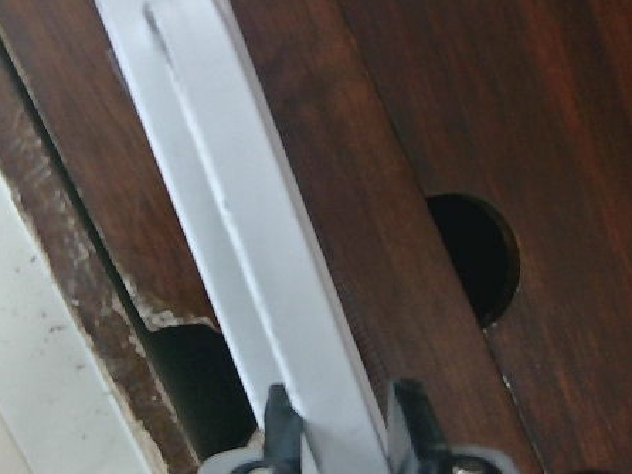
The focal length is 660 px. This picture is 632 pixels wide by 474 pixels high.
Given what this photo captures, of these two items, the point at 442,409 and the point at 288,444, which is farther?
the point at 442,409

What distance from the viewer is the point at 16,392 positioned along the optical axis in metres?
0.165

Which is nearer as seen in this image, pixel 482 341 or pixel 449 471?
pixel 449 471

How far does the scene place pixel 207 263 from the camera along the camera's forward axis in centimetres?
15.2

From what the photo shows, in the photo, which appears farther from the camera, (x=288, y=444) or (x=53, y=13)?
(x=53, y=13)

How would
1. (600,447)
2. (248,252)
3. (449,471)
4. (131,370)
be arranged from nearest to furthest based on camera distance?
(449,471) < (248,252) < (131,370) < (600,447)

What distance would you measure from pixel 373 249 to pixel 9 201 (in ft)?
0.302

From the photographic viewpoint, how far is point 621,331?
185mm

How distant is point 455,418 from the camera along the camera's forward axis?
0.584 ft

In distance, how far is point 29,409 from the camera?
0.165 metres

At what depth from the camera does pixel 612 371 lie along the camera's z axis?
0.186 m

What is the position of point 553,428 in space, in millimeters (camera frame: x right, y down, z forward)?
(65, 53, 184)

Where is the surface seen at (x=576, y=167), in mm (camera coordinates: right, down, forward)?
(70, -19, 181)

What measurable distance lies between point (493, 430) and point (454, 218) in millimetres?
59

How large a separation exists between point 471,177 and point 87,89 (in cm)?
10.0

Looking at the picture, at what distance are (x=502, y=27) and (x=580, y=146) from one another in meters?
0.038

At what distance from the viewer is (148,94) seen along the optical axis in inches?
5.81

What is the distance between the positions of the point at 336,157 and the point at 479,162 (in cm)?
3.9

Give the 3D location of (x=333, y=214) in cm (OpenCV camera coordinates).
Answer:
(0.5, -0.6, 17.1)

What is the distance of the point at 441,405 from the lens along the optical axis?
0.581 ft

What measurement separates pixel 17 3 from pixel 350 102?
83 millimetres

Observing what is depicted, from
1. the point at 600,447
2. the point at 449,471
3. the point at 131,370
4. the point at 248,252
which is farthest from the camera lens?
the point at 600,447

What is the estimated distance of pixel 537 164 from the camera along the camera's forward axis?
0.588ft
